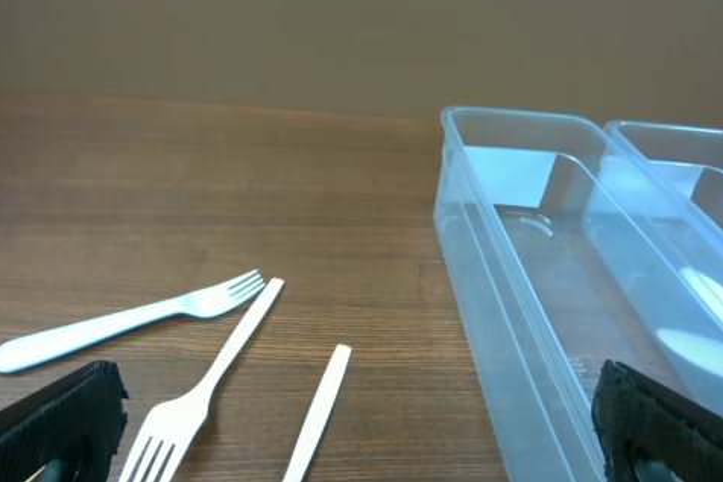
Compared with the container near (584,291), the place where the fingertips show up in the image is lower.
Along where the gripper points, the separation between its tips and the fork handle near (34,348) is 147 millimetres.
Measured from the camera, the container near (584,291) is 380 millimetres away.
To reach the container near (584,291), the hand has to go right.
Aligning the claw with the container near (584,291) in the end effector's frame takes 173 millimetres right and 151 millimetres down.
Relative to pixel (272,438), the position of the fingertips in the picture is higher.
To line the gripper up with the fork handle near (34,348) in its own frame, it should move 189 millimetres left and 124 millimetres down.
